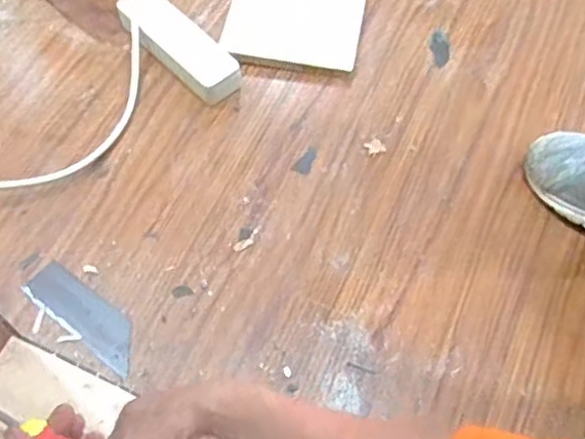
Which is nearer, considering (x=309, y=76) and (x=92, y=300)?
(x=92, y=300)

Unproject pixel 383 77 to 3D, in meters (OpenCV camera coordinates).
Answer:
(0.118, -0.185, 0.861)

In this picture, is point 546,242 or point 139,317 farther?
point 546,242

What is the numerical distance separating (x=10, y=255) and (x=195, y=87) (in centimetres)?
31.0

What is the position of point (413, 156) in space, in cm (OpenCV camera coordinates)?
(14.7, -7.6, 80.1)

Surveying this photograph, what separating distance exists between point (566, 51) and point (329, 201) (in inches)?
15.90

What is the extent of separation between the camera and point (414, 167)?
790mm

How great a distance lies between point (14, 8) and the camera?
35.78 inches

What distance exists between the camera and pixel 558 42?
89.9 centimetres

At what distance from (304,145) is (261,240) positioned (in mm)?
142

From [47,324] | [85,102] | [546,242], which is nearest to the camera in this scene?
[47,324]

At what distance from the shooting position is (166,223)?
2.433 feet

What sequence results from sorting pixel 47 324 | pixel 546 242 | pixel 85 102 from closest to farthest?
pixel 47 324, pixel 546 242, pixel 85 102

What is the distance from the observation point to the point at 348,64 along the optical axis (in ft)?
2.819

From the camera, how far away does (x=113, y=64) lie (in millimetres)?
855

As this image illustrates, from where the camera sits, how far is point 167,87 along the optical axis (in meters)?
0.836

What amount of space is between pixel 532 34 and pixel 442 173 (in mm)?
273

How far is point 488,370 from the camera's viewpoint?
0.662 m

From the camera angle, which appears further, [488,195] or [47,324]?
[488,195]

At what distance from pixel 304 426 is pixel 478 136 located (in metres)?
0.540

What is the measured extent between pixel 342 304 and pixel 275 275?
0.082 meters

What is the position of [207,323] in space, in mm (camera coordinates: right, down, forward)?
(-93, 114, 682)

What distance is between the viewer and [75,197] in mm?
755
